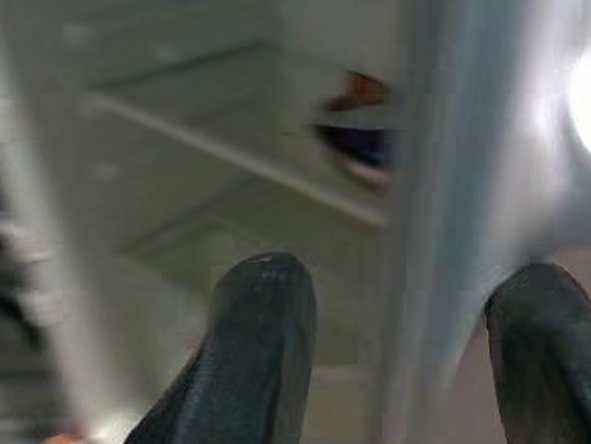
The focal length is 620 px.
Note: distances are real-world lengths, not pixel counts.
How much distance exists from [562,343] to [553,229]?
0.098ft

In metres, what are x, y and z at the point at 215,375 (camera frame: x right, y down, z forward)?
(-0.008, 0.016, 0.065)

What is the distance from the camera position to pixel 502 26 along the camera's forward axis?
0.264ft

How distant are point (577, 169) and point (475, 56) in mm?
23

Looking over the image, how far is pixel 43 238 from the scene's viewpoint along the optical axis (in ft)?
1.929

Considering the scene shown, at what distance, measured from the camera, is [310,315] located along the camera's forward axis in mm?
91

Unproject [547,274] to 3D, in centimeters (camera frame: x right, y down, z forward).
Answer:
(3.7, 0.8, 8.7)

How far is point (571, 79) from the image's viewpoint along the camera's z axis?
88mm

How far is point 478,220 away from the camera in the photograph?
0.293 feet

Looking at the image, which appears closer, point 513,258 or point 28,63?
point 513,258

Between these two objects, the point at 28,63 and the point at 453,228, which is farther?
the point at 28,63

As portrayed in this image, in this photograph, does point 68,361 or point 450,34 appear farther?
point 68,361

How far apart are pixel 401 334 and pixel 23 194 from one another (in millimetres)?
519

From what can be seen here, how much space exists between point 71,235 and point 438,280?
562 mm

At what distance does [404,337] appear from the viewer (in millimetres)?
106

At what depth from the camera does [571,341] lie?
68 millimetres

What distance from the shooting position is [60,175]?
57.6 centimetres

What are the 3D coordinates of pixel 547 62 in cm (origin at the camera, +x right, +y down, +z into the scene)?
(3.5, -2.2, 8.3)

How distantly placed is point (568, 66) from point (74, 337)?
0.646 meters

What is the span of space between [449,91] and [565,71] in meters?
0.017

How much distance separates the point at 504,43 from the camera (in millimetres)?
81
